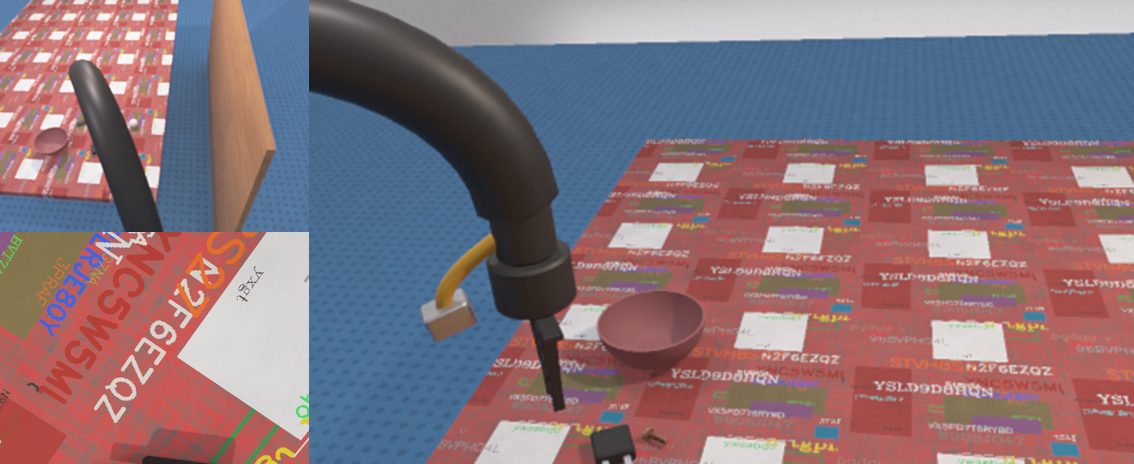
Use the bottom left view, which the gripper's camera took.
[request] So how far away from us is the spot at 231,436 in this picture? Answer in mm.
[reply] Around 227mm.
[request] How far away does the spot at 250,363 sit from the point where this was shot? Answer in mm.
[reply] Around 220mm.
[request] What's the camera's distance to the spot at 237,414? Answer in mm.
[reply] Around 225mm.
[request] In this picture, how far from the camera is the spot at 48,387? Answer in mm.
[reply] Around 216mm.
